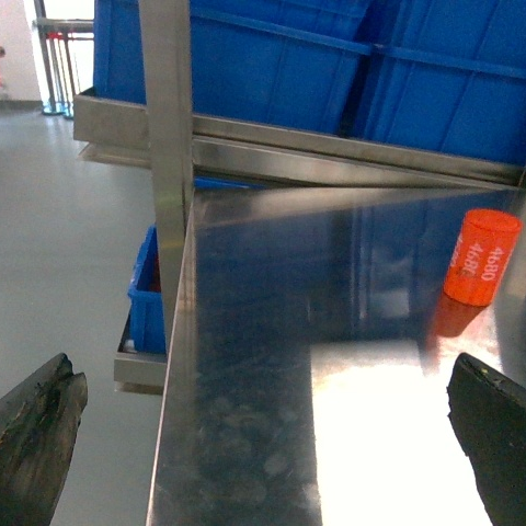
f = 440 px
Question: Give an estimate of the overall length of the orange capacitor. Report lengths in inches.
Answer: About 3.6 inches

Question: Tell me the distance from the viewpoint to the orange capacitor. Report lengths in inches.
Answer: About 15.5 inches

